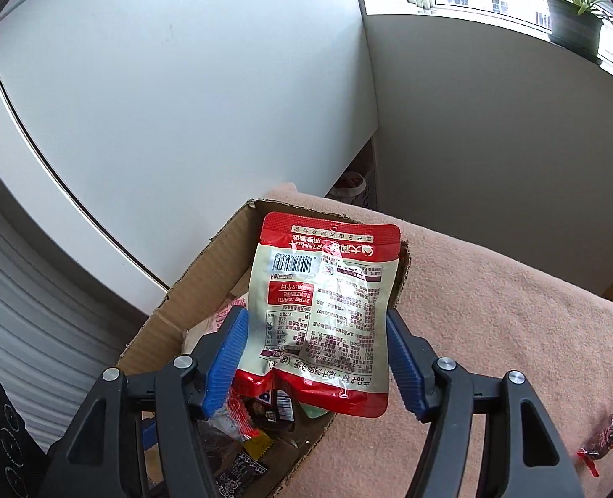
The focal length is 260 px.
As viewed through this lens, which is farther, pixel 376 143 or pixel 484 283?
pixel 376 143

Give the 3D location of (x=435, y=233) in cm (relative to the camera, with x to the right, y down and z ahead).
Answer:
(13.6, -1.6, 25.0)

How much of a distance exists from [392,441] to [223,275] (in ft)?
0.714

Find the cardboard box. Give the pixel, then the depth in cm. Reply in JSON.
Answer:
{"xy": [175, 308], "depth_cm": 21.5}

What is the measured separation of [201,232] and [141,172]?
11.0 cm

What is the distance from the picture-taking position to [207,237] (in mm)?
310

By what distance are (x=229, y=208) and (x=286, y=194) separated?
83 millimetres

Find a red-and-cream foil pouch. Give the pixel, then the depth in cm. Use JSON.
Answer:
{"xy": [331, 283], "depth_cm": 12.1}

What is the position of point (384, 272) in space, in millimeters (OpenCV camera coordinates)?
(39, 12, 124)

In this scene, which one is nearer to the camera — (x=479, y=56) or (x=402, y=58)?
(x=479, y=56)

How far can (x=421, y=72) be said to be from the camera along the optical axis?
0.445 m

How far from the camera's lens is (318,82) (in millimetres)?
381

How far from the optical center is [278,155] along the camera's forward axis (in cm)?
37.1

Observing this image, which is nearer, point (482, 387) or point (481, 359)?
point (482, 387)

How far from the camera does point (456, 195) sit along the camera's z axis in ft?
2.124

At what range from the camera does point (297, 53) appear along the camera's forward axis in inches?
12.44

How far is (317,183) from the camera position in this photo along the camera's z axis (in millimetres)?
484

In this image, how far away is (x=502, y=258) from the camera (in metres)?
0.209

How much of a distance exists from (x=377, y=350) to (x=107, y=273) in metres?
0.247
